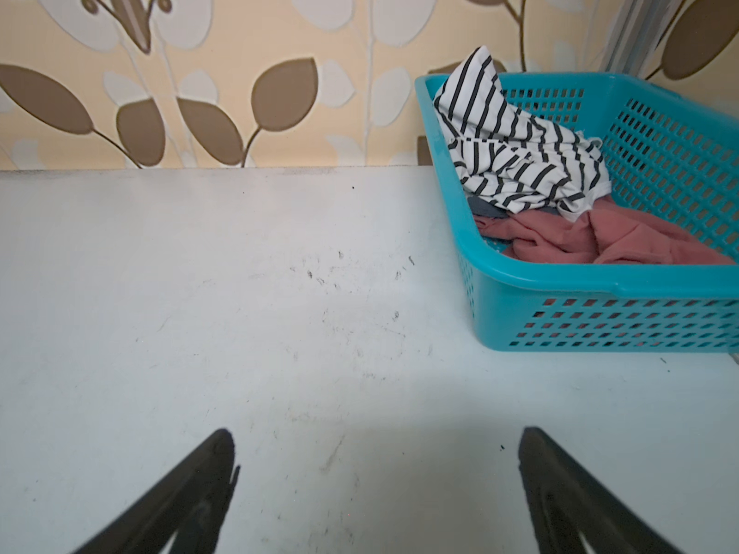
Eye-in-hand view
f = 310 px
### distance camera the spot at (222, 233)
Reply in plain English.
Roughly 33.9 centimetres from the viewpoint.

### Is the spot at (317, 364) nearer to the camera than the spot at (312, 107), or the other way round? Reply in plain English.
The spot at (317, 364), it seems.

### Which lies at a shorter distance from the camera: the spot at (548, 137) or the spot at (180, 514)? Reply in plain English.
The spot at (180, 514) is closest.

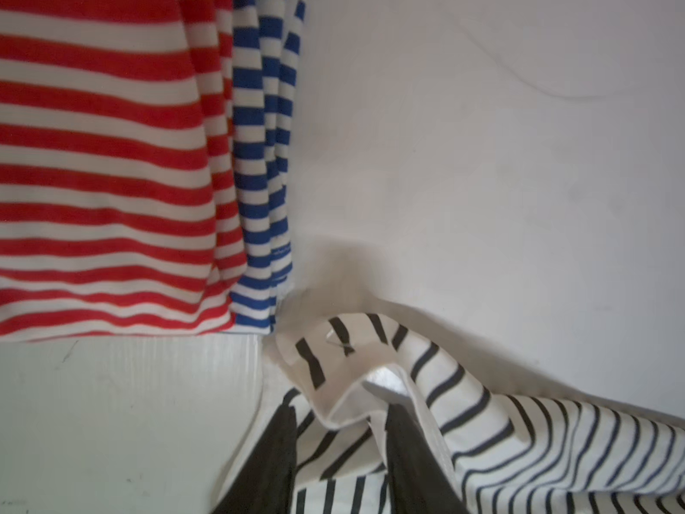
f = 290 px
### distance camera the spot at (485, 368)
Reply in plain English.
Roughly 16.9 centimetres from the viewpoint.

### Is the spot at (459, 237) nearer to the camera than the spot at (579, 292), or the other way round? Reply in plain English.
The spot at (459, 237), it seems.

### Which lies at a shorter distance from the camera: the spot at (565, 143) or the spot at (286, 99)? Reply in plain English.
The spot at (286, 99) is closest.

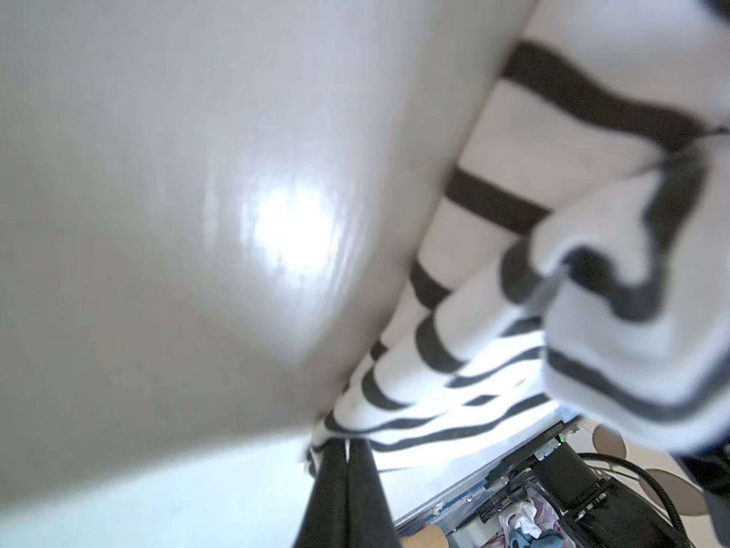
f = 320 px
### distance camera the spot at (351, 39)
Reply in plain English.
Roughly 3.8 centimetres from the viewpoint.

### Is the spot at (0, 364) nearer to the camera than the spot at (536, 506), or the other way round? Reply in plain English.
The spot at (0, 364), it seems.

